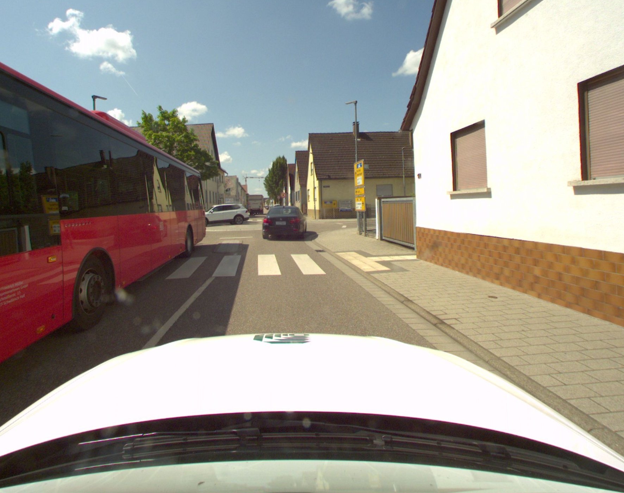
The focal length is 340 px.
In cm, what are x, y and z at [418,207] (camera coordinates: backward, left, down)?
(-899, -266, -102)

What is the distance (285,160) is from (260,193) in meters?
7.27

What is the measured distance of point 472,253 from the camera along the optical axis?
6.90m

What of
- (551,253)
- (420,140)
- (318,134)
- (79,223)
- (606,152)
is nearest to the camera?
(79,223)

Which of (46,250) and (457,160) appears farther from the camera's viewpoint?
(457,160)

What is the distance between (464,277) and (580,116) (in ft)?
10.9

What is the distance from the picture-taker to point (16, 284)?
2.83 meters

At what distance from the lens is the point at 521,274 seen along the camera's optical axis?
570 centimetres

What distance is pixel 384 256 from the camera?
980cm

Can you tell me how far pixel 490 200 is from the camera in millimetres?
6273

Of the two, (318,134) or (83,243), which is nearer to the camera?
(83,243)

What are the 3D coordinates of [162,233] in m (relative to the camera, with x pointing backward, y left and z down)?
(-7.35, 3.35, -0.29)

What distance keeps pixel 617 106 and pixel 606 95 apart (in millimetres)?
190

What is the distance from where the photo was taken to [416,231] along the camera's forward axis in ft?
34.4

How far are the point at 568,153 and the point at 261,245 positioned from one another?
9838mm

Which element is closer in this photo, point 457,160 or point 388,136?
point 457,160

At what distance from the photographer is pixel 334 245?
12.4m

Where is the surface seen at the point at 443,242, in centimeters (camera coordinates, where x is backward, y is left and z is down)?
(-792, -284, -13)

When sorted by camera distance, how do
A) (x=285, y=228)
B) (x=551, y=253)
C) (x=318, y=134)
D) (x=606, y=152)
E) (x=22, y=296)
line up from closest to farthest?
(x=22, y=296), (x=606, y=152), (x=551, y=253), (x=285, y=228), (x=318, y=134)

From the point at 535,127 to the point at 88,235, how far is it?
6313 mm

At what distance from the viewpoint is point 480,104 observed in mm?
6204

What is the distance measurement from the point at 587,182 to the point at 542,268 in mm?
1393

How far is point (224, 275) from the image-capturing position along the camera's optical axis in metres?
7.43
